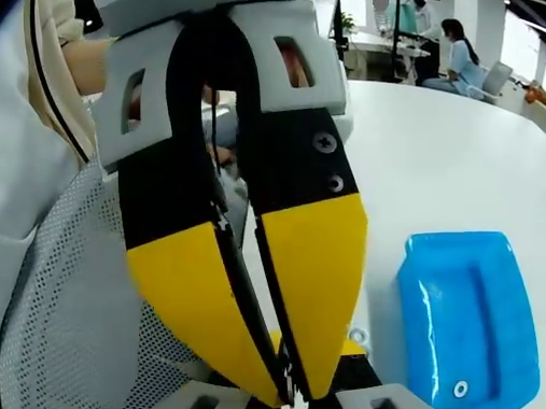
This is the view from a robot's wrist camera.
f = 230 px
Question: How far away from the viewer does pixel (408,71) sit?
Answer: 158.2 cm.

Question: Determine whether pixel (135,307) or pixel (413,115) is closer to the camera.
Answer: Pixel (135,307).

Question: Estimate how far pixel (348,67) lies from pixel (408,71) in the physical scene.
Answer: 89.9 cm.

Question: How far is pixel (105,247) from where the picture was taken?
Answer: 15.3 cm.

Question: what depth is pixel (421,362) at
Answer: 10.3 cm.

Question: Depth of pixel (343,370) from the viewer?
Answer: 6.0 cm.

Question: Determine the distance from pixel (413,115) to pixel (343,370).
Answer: 50.2 cm.

